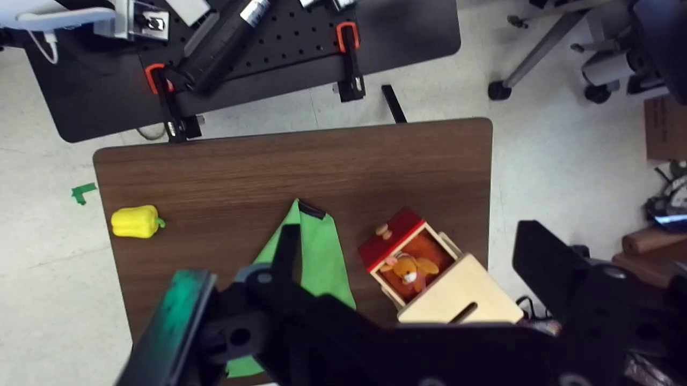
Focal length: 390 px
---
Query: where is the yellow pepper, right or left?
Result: left
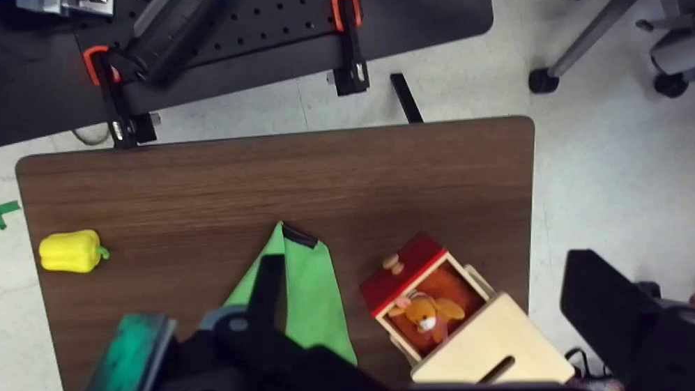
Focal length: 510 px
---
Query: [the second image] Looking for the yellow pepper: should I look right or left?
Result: left
